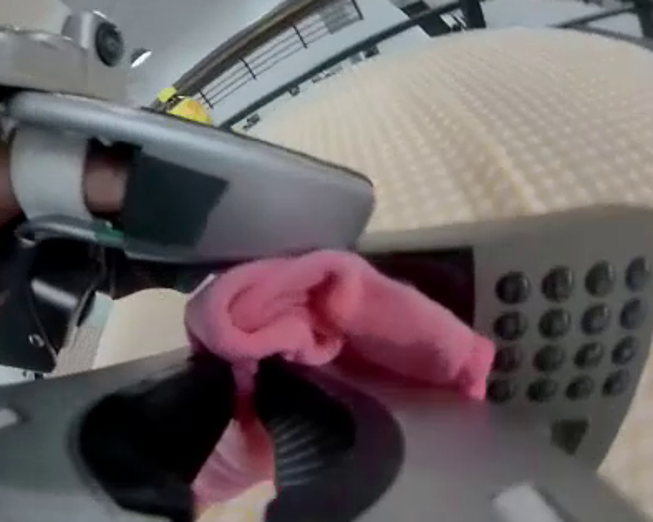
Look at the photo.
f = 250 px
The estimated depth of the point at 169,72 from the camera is 470.3 cm.
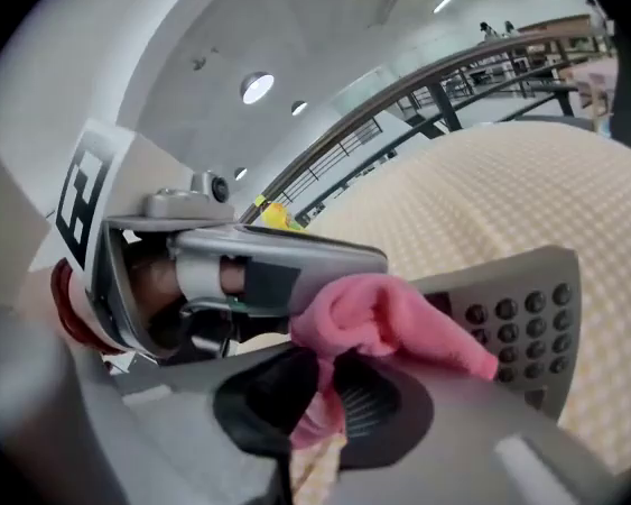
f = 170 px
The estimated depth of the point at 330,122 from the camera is 573.8 cm.
